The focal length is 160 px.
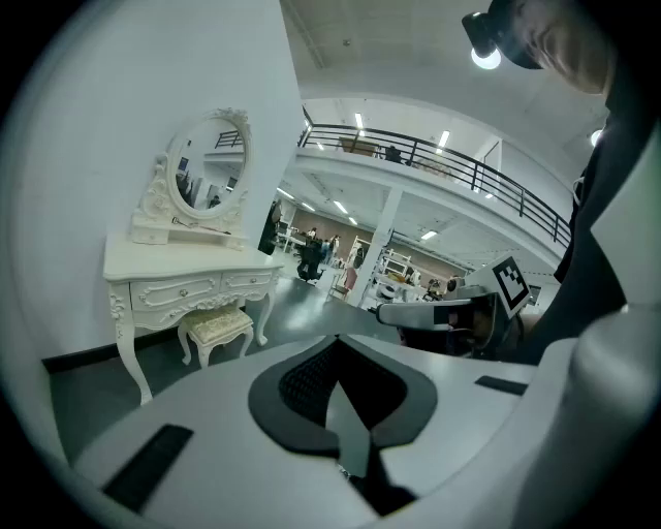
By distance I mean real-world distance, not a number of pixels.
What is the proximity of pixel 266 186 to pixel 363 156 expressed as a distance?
7.928ft

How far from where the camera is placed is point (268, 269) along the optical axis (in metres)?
0.94

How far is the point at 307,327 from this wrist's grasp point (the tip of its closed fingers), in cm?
180.6

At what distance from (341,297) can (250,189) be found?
8.672ft

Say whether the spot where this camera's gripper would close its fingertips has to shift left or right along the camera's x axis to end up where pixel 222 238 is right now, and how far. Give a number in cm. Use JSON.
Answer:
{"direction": "left", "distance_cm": 72.8}

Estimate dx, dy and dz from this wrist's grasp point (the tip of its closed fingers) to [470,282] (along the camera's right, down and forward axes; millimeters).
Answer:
(169, -28, 51)

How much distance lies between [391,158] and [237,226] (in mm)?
3220

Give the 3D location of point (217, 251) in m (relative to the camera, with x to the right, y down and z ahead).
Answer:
(-0.661, -0.067, 0.779)

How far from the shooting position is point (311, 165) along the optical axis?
317.4 cm

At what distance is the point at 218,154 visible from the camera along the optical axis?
0.70 m

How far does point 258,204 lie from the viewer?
1.16 meters

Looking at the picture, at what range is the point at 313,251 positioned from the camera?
3.34m

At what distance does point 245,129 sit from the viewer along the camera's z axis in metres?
0.72

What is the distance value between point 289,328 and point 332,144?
3.86 metres

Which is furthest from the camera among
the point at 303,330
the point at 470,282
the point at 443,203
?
the point at 443,203

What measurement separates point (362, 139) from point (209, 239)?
3.67 m

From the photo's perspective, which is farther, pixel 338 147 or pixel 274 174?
pixel 338 147

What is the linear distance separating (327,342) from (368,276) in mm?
2858

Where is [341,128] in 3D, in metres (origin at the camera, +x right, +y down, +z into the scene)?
(0.213, -3.144, 2.965)

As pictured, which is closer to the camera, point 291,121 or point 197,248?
point 197,248

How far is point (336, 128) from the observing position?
3.04 metres

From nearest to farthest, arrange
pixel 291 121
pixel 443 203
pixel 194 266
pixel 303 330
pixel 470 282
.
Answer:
pixel 470 282 → pixel 194 266 → pixel 291 121 → pixel 303 330 → pixel 443 203

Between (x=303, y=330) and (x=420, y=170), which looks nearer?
(x=303, y=330)

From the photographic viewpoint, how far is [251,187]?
102.1cm

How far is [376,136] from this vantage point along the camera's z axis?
9.219 ft

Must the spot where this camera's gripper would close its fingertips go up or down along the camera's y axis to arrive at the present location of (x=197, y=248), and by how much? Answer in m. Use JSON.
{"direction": "up", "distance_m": 0.133}

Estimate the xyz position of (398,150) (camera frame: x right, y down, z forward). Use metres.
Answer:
(1.365, -2.342, 2.672)
